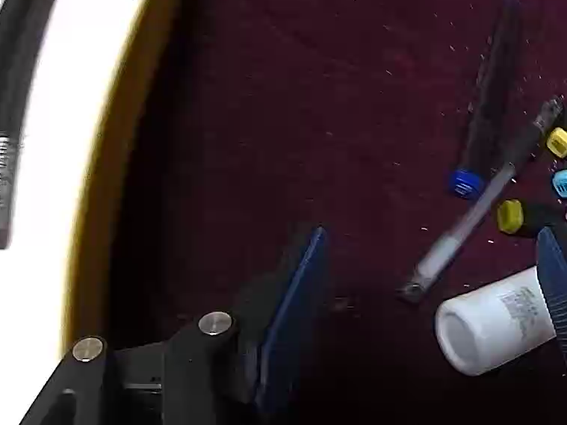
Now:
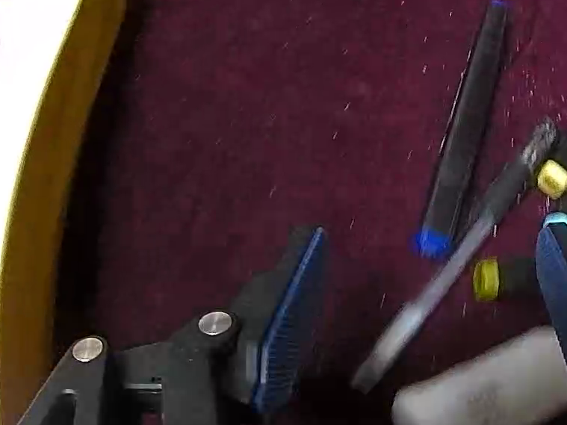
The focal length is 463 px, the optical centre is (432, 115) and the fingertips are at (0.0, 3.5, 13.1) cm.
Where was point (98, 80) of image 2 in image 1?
[166, 32]
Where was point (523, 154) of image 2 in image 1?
[535, 121]
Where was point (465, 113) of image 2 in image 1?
[490, 82]
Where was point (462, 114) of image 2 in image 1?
[488, 83]
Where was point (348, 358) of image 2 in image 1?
[394, 280]
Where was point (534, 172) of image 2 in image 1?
[545, 135]
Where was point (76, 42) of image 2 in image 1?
out of view
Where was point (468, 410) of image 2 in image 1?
[508, 308]
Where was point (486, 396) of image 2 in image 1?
[523, 300]
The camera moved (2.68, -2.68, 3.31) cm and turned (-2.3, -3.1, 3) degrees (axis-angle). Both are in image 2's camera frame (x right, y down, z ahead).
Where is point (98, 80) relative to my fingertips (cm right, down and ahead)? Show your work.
In image 1: (166, 32)
Lens distortion: too large to triangulate
Estimated depth ~ 16.1 cm
Right of the camera ~ -14.4 cm
Down from the camera ~ -1.5 cm
From the fingertips = (right, down, depth) - fingertips = (-14.4, -1.5, 16.1) - (0.0, 3.5, 13.1) = (-14.4, -5.0, 3.0) cm
Is that point where the fingertips would close? no
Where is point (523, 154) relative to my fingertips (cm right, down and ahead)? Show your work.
In image 1: (535, 121)
Lens distortion: small
Without the rotation = (535, 121) rotated by (2.3, 3.1, -3) degrees = (561, 96)
Disparity in y = 96 - 154 = -58 px
Pixels from centre = 96 - 115 = -19 px
Depth = (focal length * move down - pixels from centre * move ahead) / disparity = (463 * (-2.68) - (-19) * 3.31) / (-58) = (-1240.84 - (-62.89)) / (-58) = -1177.95 / (-58) = 20.3 cm
Right of the camera = (x - centre x) * depth / focal length = (523 - 432) * 20.3 / 463 = 4.0 cm
Down from the camera = (y - centre y) * depth / focal length = (154 - 115) * 20.3 / 463 = 1.7 cm
From the fingertips = (right, down, depth) - fingertips = (4.0, 1.7, 20.3) - (0.0, 3.5, 13.1) = (4.0, -1.8, 7.2) cm
Is that point where the fingertips would close? no
